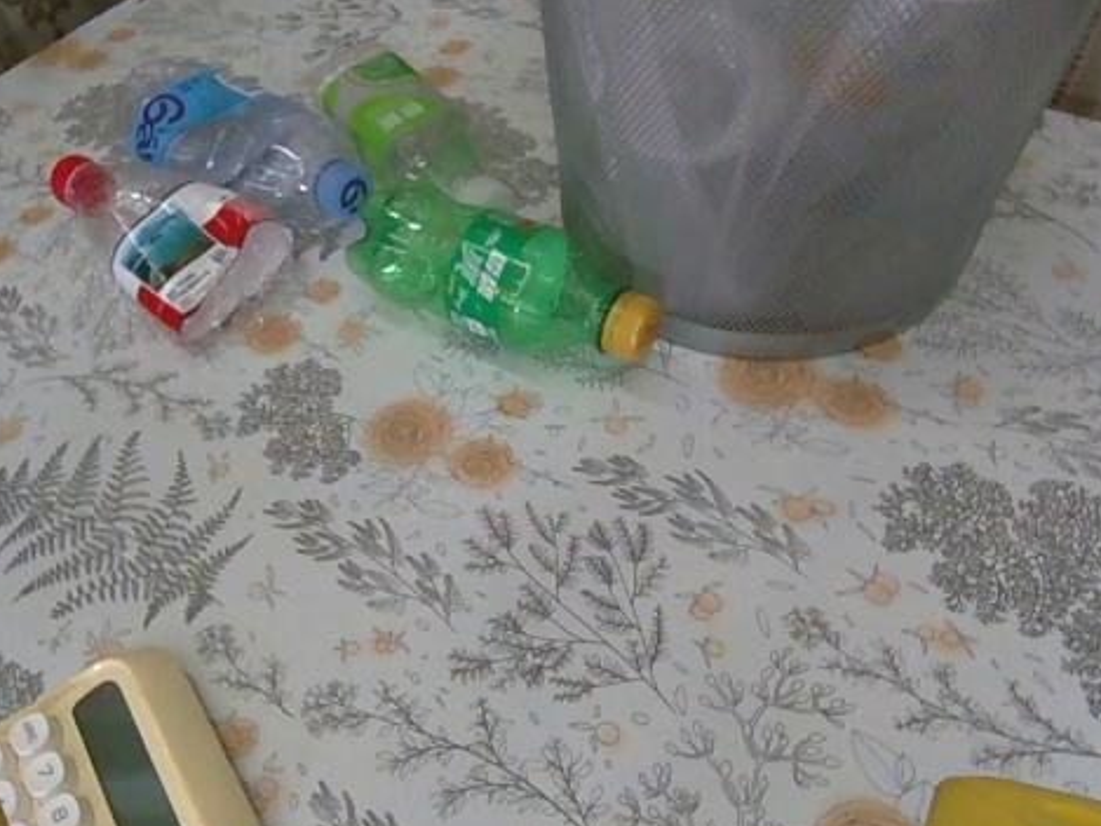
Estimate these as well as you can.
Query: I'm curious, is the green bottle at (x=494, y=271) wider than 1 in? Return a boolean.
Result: True
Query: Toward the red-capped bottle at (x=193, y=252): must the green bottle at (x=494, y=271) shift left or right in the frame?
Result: left
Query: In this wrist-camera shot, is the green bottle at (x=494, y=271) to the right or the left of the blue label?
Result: right
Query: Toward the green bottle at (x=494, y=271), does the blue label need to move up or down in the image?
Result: down
